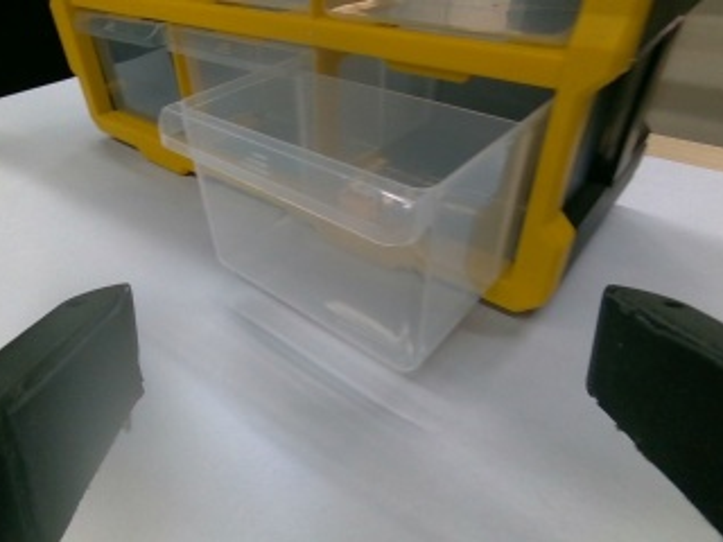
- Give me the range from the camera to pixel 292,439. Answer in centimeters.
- The depth is 18.8 centimeters.
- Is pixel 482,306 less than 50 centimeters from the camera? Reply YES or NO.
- YES
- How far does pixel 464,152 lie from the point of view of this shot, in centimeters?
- Maybe 22.6 centimeters.
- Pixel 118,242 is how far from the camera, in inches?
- Maybe 11.5 inches.
